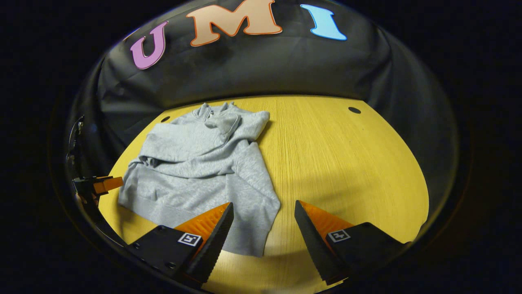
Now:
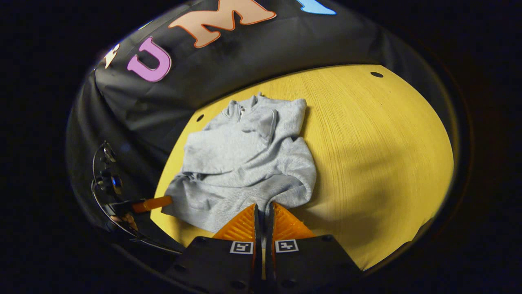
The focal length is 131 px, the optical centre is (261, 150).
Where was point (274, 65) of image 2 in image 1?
[254, 81]
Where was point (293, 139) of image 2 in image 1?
[248, 143]
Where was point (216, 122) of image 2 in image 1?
[184, 119]
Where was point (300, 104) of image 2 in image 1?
[264, 116]
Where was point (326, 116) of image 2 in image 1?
[285, 130]
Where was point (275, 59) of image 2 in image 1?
[257, 75]
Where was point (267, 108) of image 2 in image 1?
[234, 114]
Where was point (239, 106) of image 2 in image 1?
[210, 110]
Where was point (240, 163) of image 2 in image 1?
[195, 155]
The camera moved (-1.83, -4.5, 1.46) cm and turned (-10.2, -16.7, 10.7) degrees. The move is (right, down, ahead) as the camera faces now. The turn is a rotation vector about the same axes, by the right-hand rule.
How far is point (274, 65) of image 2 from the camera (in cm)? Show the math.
Match in image 1: (254, 81)
Lens distortion: too large to triangulate
Depth ≈ 41.1 cm
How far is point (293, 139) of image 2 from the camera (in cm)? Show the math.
Match in image 1: (248, 143)
Lens distortion: small
Corrected for the turn = (248, 143) rotated by (10.2, 16.7, -10.7) degrees = (283, 118)
Shift in y = 118 − 139 = -21 px
Pixels from centre = 118 − 150 = -32 px
Depth = (focal length × move down − pixels from centre × move ahead) ÷ shift = (131 × (-4.5) − (-32) × 1.46) ÷ (-21) = (-589.5 − (-46.72)) ÷ (-21) = -542.78 ÷ (-21) = 25.8 cm
